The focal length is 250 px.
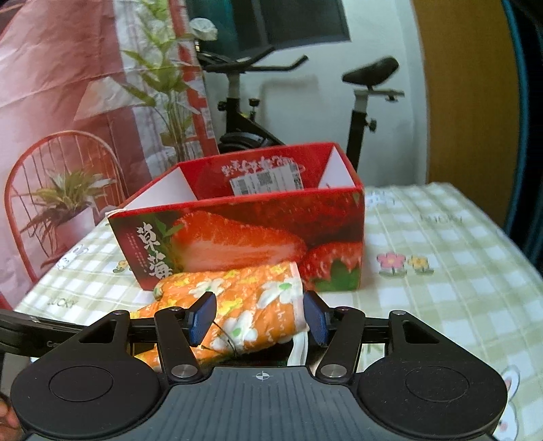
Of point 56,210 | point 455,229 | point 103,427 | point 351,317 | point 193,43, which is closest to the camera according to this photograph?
point 103,427

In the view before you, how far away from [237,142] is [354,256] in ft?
3.453

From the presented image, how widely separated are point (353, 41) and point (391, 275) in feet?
4.040

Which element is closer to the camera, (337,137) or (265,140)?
(265,140)

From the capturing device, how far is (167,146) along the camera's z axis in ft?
2.916

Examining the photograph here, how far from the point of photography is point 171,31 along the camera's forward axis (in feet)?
2.436

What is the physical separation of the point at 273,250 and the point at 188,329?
0.609 ft

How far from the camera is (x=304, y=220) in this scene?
0.243 m

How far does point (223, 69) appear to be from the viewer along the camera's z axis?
2.717 ft

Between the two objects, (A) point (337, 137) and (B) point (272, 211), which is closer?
(B) point (272, 211)

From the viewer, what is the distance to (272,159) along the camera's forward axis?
1.443 feet

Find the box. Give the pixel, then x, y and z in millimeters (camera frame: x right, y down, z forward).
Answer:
(255, 237), at (-5, 1, 264)

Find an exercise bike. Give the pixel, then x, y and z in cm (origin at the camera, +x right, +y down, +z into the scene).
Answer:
[238, 112], at (-10.2, -59.5, 110.5)

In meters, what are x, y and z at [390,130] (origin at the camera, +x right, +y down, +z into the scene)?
(0.655, -0.537, 1.068)

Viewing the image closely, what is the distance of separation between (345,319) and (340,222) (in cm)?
16.5

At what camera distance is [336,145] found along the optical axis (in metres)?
0.390

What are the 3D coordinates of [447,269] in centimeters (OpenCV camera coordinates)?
(24.8, 4.2, 26.7)

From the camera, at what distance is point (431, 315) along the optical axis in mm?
218

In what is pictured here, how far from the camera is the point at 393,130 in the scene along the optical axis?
106.2 cm
